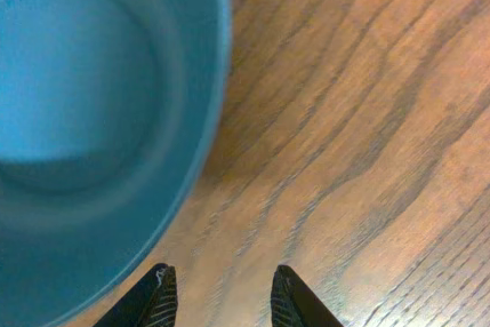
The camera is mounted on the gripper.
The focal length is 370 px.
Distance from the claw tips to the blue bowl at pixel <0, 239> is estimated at 4.0in.
